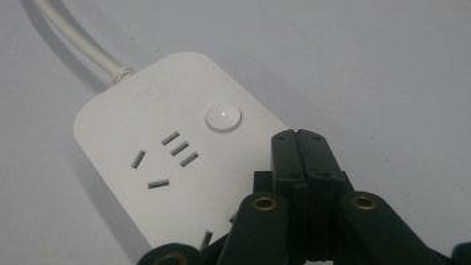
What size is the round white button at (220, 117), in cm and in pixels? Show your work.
Real size ≈ 1.4 cm
Edges: (206, 117), (240, 117)
Size in pixels = 240 - 206 = 34 px
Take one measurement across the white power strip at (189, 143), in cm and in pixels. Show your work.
Real size ≈ 6.6 cm
Edges: (117, 196), (254, 98)
Size in pixels = √((254 - 117)² + (196 - 98)²) = 168 px
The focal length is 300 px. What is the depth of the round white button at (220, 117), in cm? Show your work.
Depth = focal length × real size / size in pixels = 300 × 1.4 / 34 = 12.4 cm
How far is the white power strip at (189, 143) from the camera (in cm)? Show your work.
Depth = focal length × real size / size in pixels = 300 × 6.6 / 168 = 11.8 cm
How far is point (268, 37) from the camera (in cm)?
19.4
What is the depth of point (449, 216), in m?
0.138
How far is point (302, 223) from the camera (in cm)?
7.6
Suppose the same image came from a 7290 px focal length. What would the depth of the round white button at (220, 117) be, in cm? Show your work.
Depth = focal length × real size / size in pixels = 7290 × 1.4 / 34 = 300.2 cm
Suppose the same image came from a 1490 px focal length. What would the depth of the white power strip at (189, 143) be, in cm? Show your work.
Depth = focal length × real size / size in pixels = 1490 × 6.6 / 168 = 58.5 cm
